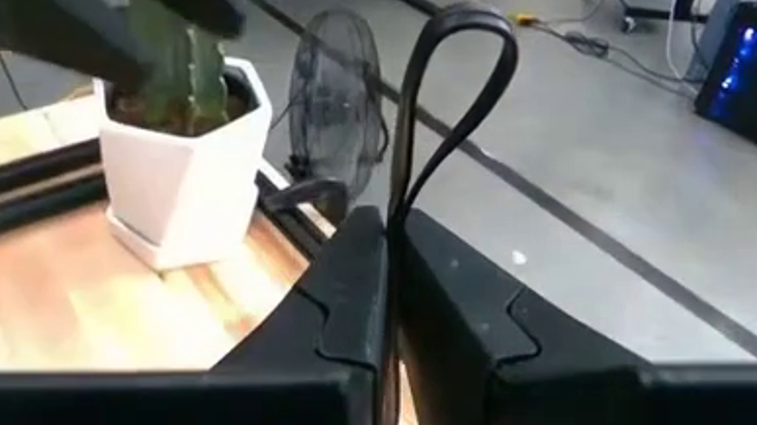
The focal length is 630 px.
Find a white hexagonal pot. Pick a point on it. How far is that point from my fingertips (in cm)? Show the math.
Where the fingertips would meet: pixel (398, 228), depth ≈ 10.9 cm
White hexagonal pot: pixel (178, 179), depth ≈ 47.0 cm
Forward = object depth - fingertip depth = 47.0 - 10.9 = 36.1 cm
Right of the fingertips ≈ -12.8 cm
Down from the fingertips ≈ 2.5 cm
Straight-line distance = √(forward² + right² + down²) = √(36.1² + (-12.8)² + 2.5²) = 38.4 cm
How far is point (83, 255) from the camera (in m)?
0.530
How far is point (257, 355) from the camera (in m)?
0.059
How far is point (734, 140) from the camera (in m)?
2.483
